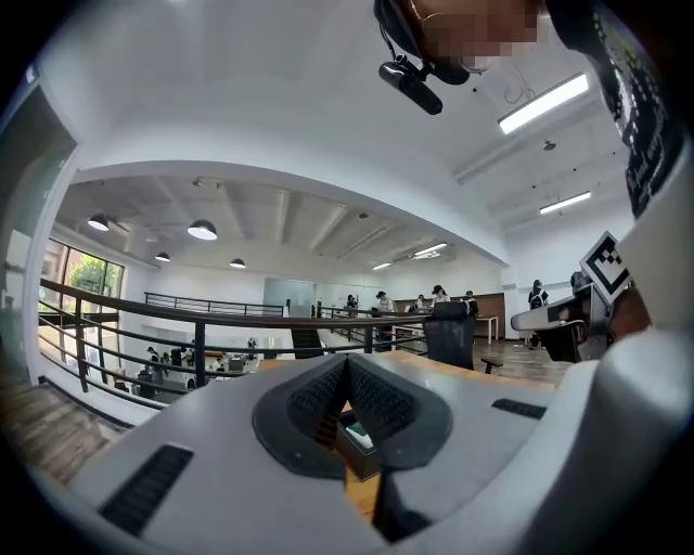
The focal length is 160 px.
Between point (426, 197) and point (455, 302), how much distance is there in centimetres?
146.2

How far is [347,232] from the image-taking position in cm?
541.0

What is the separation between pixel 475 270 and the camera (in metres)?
4.37

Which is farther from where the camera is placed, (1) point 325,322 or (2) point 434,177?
(2) point 434,177

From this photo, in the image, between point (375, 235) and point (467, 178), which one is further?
point (375, 235)

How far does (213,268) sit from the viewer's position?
481.0cm

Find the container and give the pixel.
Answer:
(369, 454)

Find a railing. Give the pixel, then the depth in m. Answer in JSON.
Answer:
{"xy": [196, 324], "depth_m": 0.820}

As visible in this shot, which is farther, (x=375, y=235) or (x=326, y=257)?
(x=326, y=257)

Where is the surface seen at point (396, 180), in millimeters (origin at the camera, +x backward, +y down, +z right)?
(-1782, -1152, 615)

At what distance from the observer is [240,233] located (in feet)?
17.41

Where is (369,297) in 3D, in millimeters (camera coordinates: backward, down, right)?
(-6331, 888, 922)

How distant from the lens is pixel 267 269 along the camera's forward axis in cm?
562.9

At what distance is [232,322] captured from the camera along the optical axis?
0.91 m

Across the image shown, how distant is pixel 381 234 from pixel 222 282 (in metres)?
5.62

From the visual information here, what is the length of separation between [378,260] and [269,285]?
14.420 feet

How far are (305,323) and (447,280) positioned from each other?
5411mm

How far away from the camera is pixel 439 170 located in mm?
2409

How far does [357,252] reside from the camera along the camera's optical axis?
632.8 cm
